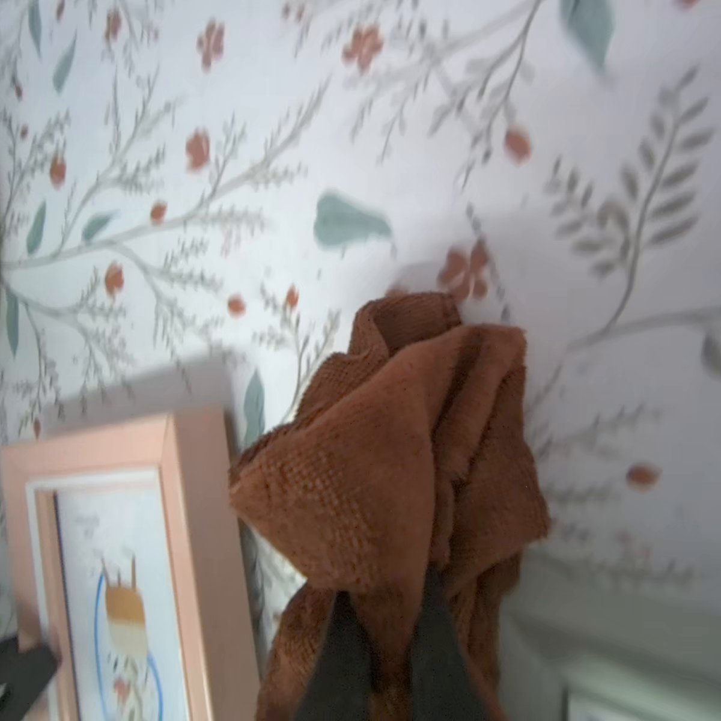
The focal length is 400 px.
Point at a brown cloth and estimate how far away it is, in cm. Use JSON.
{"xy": [396, 482], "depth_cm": 7.7}
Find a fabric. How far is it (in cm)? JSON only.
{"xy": [232, 163], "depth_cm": 16.4}
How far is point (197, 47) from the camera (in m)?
0.171
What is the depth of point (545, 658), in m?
0.115
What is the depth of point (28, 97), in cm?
22.9
